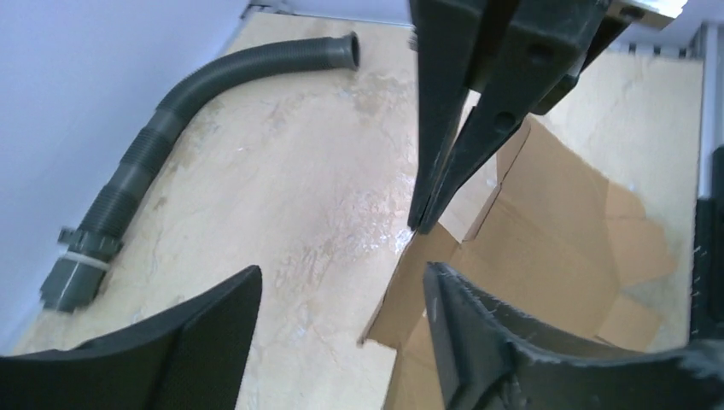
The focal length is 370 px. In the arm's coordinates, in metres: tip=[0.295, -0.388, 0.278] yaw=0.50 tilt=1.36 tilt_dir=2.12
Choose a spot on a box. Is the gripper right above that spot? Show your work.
Box: pixel (559, 243)
Where the gripper would land: (412, 355)
Error right in the image ≈ 0.140 m
Error up in the image ≈ 0.077 m
Image right, in the arm's axes = (cos(yaw), sin(yaw)) = (cos(0.50), sin(0.50)) = (0.878, 0.479)
Image up, in the arm's axes = (-sin(yaw), cos(yaw)) = (-0.479, 0.878)
Move = error right × image right + error up × image up = 0.140 × (0.878, 0.479) + 0.077 × (-0.479, 0.878) = (0.086, 0.135) m
Goal = tip + move = (0.295, -0.388) + (0.086, 0.135) = (0.381, -0.253) m
Distance to move = √(0.086² + 0.135²) = 0.160 m
Lined up (within 0.02 m)? 0.160 ≥ 0.02, so no
